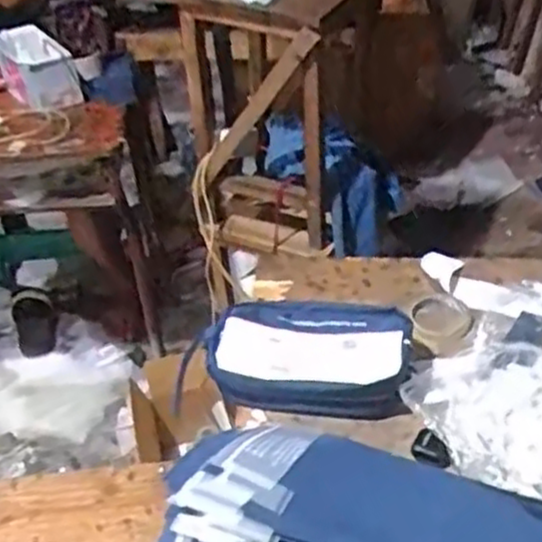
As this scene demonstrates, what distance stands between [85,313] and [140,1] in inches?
41.74

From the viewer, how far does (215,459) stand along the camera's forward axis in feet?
2.674

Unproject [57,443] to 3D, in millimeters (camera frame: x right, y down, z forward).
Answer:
(-534, 439, 2003)

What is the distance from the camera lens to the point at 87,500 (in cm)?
87.2

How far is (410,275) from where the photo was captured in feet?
3.781

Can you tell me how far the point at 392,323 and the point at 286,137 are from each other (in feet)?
2.746

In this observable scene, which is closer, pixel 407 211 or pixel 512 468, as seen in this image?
pixel 512 468

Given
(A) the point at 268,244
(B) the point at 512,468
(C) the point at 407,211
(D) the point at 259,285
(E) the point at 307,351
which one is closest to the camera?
(B) the point at 512,468

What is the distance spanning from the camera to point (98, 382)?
2114 millimetres

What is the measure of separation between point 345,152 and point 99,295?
1.162 meters

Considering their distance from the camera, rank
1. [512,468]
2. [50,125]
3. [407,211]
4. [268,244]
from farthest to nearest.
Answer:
[407,211] > [268,244] > [50,125] > [512,468]

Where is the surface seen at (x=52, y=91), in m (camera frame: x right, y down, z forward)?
(-0.440, -0.364, 1.684)

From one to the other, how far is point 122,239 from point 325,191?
1.166 metres

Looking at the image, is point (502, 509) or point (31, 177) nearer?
point (502, 509)

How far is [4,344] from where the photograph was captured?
2.366 meters

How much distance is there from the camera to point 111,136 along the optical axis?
154.7 cm

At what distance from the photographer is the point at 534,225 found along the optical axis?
8.053 ft

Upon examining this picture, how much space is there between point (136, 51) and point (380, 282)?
1099 millimetres

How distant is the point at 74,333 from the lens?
92.42 inches

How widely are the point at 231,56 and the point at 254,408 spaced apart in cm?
124.3

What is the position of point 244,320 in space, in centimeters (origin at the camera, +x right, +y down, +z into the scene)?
(-3.2, 6.4, 99.3)

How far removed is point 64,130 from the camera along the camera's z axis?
1576 millimetres
